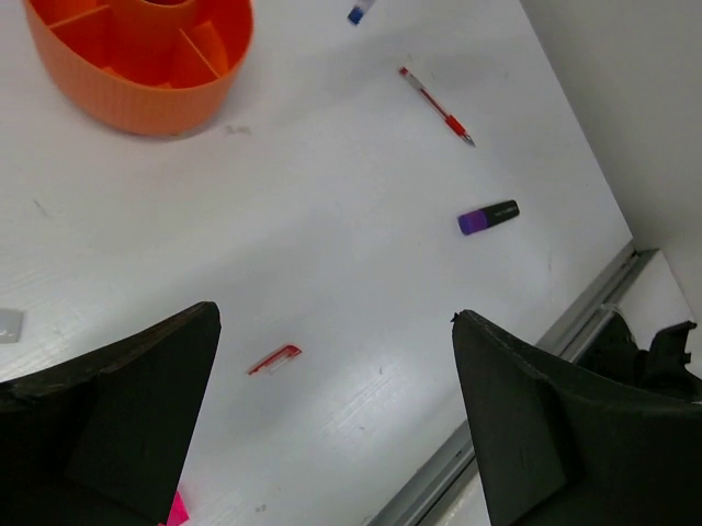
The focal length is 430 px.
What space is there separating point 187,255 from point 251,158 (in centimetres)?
11.4

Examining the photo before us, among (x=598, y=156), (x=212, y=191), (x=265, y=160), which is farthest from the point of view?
(x=598, y=156)

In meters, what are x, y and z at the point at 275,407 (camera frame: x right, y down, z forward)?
(-0.067, 0.124, 0.381)

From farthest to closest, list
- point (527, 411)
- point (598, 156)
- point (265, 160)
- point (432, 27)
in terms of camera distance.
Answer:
point (598, 156)
point (432, 27)
point (265, 160)
point (527, 411)

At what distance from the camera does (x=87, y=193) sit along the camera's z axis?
1.106 feet

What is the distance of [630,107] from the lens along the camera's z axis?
0.683m

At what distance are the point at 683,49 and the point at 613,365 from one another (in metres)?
0.455

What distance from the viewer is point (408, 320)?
1.536ft

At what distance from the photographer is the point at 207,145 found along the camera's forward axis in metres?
0.392

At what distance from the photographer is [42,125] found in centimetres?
33.0

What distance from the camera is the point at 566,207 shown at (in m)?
0.648

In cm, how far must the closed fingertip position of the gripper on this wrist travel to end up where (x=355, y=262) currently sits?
29.9

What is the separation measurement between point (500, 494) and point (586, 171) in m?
0.716

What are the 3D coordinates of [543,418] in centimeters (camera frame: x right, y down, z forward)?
(3.6, 2.8, 8.0)

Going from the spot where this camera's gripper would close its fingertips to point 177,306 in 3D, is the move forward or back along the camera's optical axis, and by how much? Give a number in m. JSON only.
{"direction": "forward", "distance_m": 0.206}

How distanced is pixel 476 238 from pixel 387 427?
0.256 meters

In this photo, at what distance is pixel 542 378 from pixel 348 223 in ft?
1.233

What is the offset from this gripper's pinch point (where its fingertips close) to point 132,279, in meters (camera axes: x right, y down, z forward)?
(-0.169, -0.006, 0.193)

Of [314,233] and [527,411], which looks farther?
[314,233]

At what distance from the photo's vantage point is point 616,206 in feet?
2.363

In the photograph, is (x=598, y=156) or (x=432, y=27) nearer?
(x=432, y=27)

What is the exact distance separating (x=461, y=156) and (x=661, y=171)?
388mm

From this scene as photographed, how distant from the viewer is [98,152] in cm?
34.6

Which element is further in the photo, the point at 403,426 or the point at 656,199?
the point at 656,199

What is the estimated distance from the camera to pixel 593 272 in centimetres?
65.6

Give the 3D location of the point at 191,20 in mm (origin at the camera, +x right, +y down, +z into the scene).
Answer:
(-111, -172, 297)

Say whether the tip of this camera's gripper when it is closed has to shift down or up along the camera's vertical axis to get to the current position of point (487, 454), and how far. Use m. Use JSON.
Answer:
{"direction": "down", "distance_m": 0.032}
